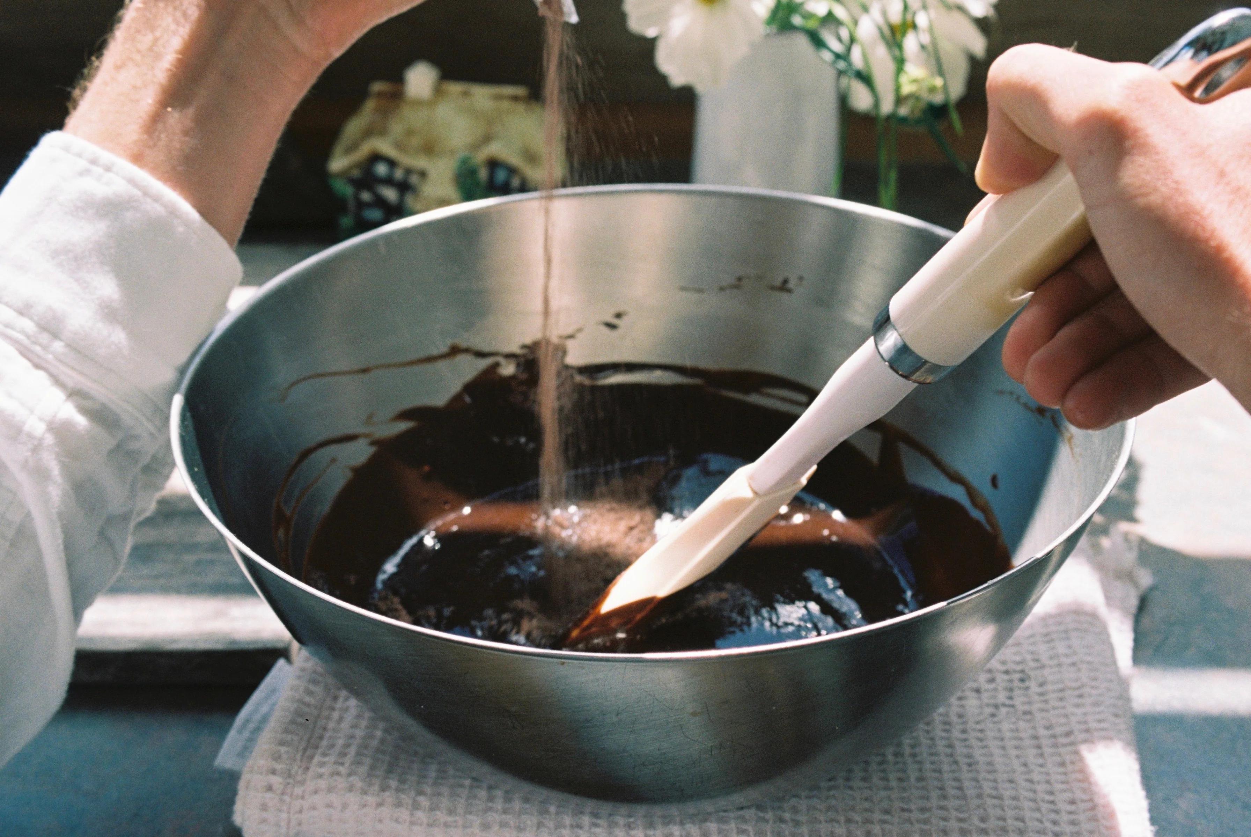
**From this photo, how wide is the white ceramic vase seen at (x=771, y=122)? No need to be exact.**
64mm

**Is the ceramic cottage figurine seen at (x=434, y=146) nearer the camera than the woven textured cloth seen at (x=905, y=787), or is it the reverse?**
the woven textured cloth

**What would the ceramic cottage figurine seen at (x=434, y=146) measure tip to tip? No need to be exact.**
100mm

